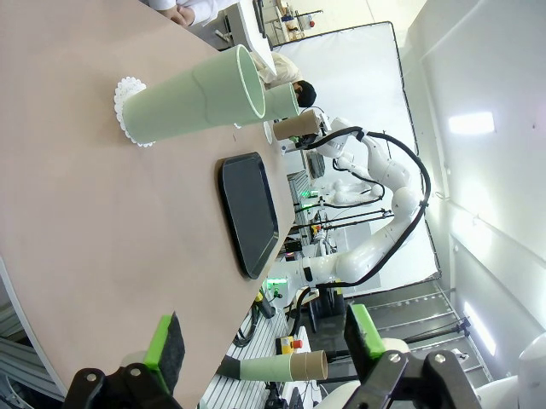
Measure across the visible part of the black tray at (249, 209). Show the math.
Real span ≈ 28.2 cm
Edges: (236, 157), (263, 268)
Span in the image = √((263 − 236)² + (268 − 157)²) = 114 px
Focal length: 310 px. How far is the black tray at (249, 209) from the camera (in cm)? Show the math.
Distance from the camera = focal length × real span ÷ span in the image = 310 × 28.2 ÷ 114 = 76.7 cm
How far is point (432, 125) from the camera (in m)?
3.736
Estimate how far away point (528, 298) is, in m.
2.226
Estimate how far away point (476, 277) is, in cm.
331.4
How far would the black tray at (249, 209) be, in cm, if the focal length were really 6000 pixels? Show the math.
Distance from the camera = focal length × real span ÷ span in the image = 6000 × 28.2 ÷ 114 = 1484.2 cm
